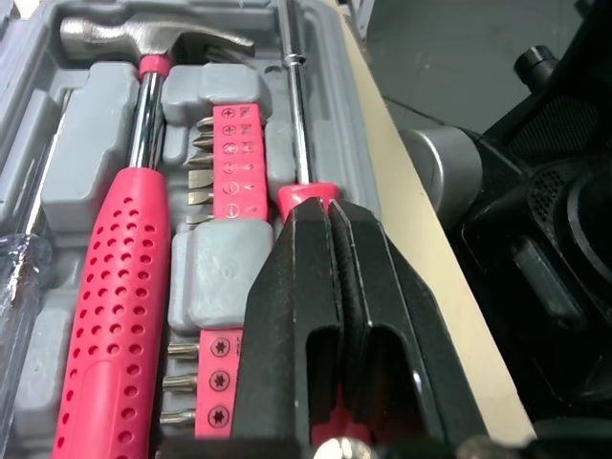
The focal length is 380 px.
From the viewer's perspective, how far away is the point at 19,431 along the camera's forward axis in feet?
0.264

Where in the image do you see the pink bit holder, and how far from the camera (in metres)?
[229,163], 0.115 metres

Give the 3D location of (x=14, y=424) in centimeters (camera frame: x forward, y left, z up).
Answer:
(8.1, 6.3, -4.2)

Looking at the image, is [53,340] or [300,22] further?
[300,22]

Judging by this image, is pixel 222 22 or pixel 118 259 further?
pixel 222 22

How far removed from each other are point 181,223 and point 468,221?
0.224m

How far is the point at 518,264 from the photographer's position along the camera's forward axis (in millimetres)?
222

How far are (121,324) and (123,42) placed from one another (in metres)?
0.116

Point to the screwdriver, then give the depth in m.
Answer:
(295, 115), 0.127 m

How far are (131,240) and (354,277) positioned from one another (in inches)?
2.52

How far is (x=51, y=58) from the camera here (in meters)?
0.136

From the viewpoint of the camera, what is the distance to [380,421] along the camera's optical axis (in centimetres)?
6.0

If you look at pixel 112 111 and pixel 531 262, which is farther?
pixel 531 262

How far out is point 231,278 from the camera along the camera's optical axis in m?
0.091

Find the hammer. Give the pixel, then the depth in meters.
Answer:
(115, 287), 0.091 meters

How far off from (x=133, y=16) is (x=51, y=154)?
0.244 ft

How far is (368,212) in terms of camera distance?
8.9cm

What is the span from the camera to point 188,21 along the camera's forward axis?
0.150 meters

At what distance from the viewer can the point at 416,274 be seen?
0.068 meters

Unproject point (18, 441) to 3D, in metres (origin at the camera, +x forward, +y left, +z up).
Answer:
(0.080, 0.062, -0.046)
